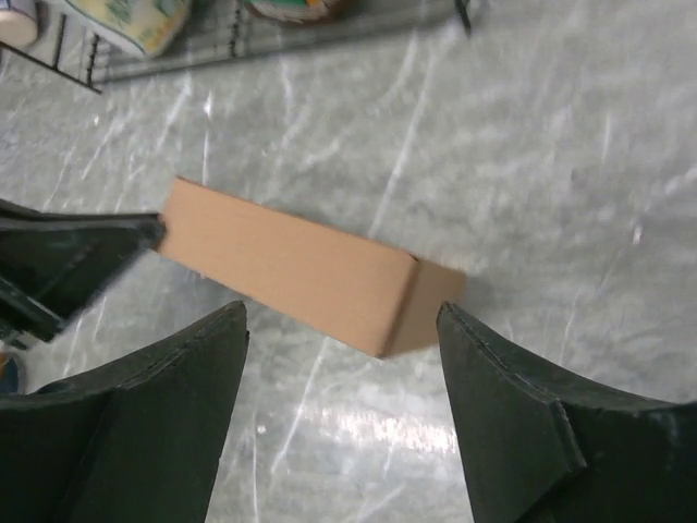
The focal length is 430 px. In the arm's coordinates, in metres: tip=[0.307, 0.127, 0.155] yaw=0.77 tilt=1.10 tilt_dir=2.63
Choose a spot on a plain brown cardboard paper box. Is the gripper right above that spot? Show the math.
Plain brown cardboard paper box: at (364, 291)
Where the gripper would land: (403, 315)
Gap right in the picture ≈ -0.019 m
Gap up in the picture ≈ 0.011 m
Picture right, in the arm's axes = (cos(yaw), sin(yaw)) = (cos(0.77), sin(0.77)) = (0.718, 0.696)
Picture up, in the arm's axes = (-sin(yaw), cos(yaw)) = (-0.696, 0.718)
Move = gap right × picture right + gap up × picture up = -0.019 × (0.718, 0.696) + 0.011 × (-0.696, 0.718) = (-0.021, -0.005) m
Target = tip + move = (0.307, 0.127) + (-0.021, -0.005) = (0.286, 0.122) m
Distance to move = √((-0.021)² + (-0.005)²) = 0.022 m
Lined up (within 0.02 m)? 0.022 ≥ 0.02, so no
